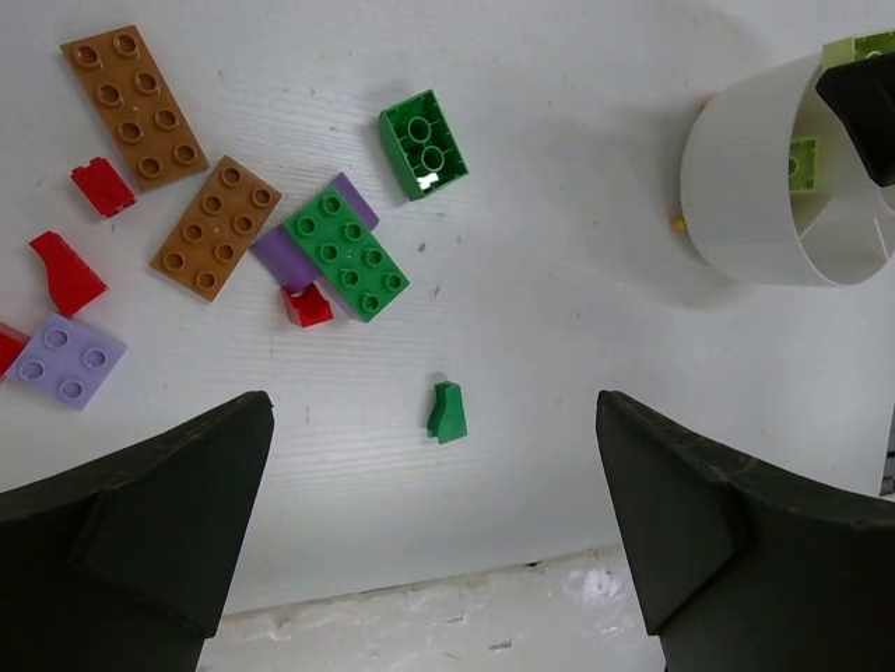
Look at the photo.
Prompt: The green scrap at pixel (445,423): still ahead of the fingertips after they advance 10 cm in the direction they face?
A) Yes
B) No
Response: B)

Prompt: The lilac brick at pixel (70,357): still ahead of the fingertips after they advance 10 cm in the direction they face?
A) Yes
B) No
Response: B)

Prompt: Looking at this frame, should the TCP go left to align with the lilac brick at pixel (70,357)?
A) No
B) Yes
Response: B)

